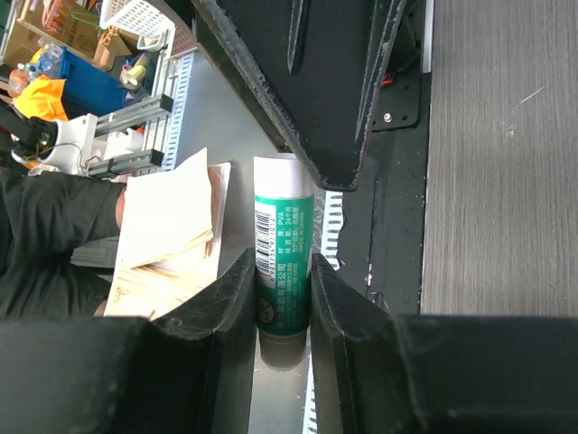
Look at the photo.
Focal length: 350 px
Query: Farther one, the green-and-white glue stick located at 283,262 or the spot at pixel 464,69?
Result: spot at pixel 464,69
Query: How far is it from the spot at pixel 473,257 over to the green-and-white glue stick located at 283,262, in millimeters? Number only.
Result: 312
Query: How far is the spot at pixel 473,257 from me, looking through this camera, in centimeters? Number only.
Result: 35.9
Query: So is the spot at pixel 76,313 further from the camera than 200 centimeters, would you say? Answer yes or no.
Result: no
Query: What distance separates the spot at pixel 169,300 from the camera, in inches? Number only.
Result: 22.0
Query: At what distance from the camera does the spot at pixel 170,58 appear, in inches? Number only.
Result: 29.3
